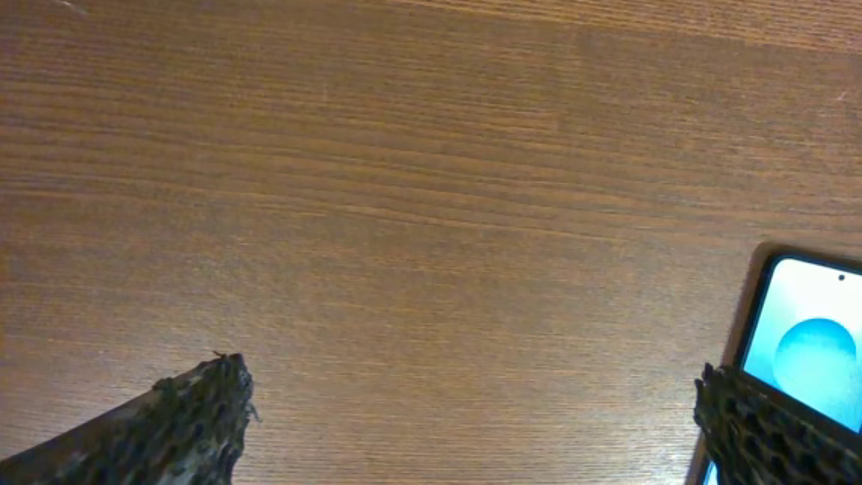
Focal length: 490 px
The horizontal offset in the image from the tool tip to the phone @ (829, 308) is 0.184 m right.
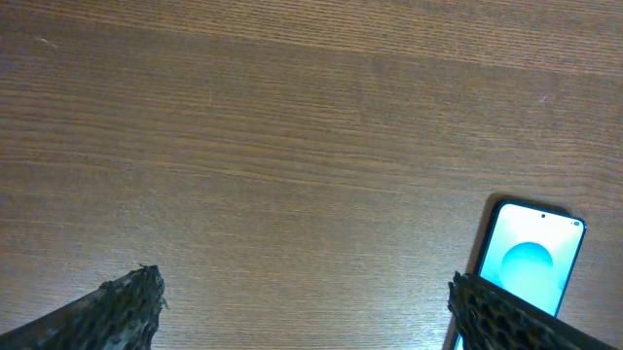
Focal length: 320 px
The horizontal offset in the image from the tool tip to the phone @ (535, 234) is 0.184 m right.
